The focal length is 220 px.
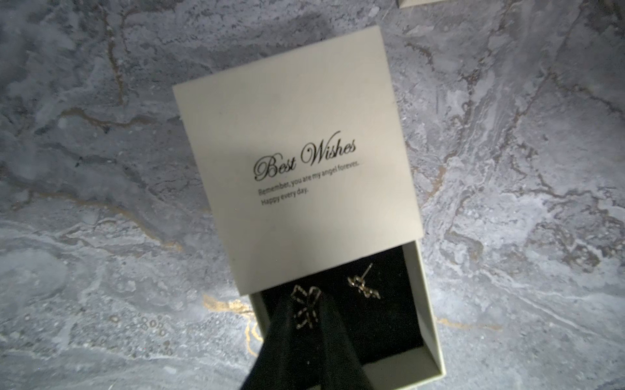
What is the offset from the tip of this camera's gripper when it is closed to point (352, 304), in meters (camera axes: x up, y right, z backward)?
(-0.012, 0.025, -0.026)

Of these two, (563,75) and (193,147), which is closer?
(193,147)

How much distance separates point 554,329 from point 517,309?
29 mm

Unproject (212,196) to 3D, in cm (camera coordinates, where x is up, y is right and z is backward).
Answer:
(-0.4, -3.6, -8.2)

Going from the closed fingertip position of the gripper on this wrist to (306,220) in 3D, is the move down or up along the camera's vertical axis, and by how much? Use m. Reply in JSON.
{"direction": "up", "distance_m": 0.037}

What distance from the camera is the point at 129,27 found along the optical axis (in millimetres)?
108

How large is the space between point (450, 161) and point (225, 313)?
0.151 metres

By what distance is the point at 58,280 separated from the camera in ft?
0.392

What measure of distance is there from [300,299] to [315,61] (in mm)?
109

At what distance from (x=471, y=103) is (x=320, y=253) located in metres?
0.114

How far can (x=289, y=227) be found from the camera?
85mm

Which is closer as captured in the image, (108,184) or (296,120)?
(296,120)

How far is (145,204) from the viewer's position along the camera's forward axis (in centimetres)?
11.7

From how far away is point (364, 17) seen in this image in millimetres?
113

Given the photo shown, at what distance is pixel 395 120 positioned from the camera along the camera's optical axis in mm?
84

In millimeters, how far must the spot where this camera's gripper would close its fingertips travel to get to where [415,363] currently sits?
66

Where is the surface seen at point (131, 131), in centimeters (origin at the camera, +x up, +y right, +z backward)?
(2.5, -9.1, -11.3)

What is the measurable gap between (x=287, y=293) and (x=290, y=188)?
6.5 cm

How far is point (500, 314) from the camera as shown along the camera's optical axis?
13.4cm

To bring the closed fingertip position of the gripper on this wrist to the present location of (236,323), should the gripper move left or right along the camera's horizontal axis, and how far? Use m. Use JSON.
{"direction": "left", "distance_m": 0.042}

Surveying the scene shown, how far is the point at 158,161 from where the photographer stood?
11.5 cm

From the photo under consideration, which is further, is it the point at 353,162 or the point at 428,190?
the point at 428,190

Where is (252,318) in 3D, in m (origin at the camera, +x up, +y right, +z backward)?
(-0.073, -0.032, -0.126)

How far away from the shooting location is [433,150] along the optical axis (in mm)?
122

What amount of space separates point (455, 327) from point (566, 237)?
0.084m
